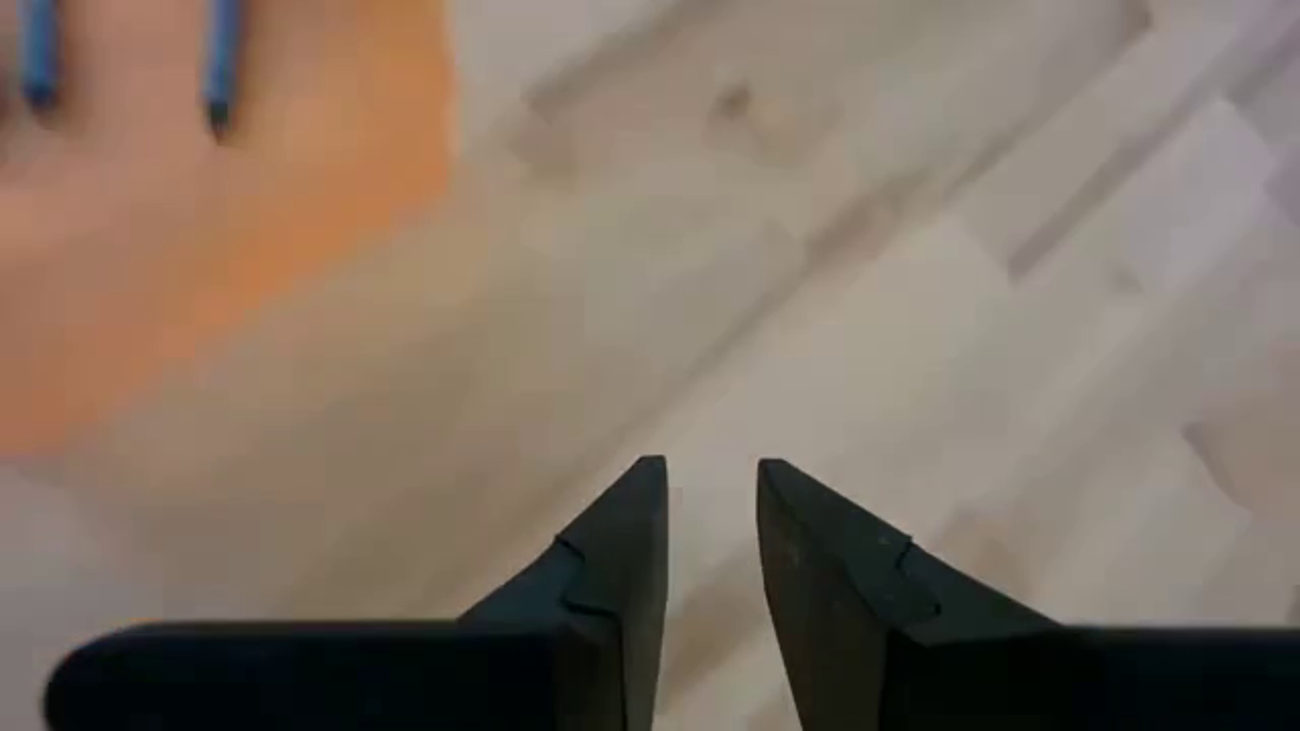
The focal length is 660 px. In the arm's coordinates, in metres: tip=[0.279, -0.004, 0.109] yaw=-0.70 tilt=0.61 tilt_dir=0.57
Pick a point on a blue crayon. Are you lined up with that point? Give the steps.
Blue crayon: at (37, 59)
Going straight down, the gripper lands at: (618, 506)
Gap right in the picture ≈ -0.191 m
Gap up in the picture ≈ 0.141 m
Picture right, in the arm's axes = (cos(yaw), sin(yaw)) = (cos(-0.70), sin(-0.70)) = (0.765, -0.644)
Picture up, in the arm's axes = (-sin(yaw), cos(yaw)) = (0.644, 0.765)
Move = gap right × picture right + gap up × picture up = -0.191 × (0.765, -0.644) + 0.141 × (0.644, 0.765) = (-0.055, 0.231) m
Goal = tip + move = (0.279, -0.004) + (-0.055, 0.231) = (0.224, 0.227) m
Distance to move = √((-0.055)² + 0.231²) = 0.237 m
Lined up (within 0.02 m)? 0.237 ≥ 0.02, so no
